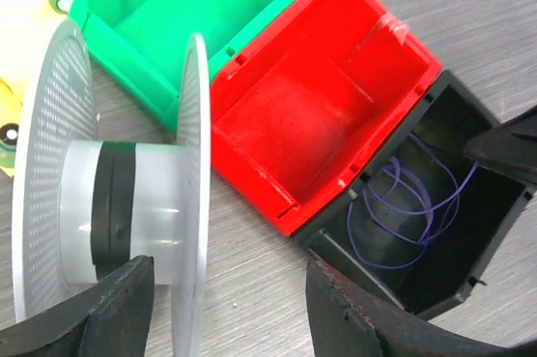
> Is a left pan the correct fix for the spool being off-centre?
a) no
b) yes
b
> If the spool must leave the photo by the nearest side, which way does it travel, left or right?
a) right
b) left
b
